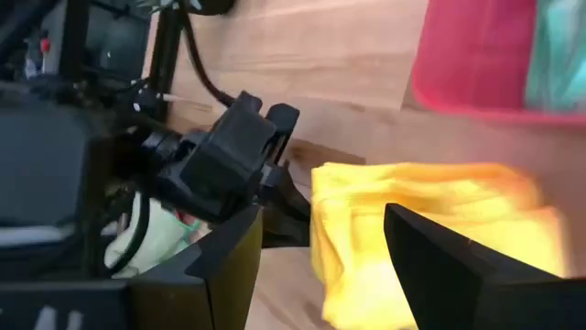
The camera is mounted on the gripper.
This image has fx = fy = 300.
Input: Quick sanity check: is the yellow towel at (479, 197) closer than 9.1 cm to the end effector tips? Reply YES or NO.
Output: NO.
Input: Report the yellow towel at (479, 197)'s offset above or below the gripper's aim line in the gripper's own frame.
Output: 2.6 cm down.
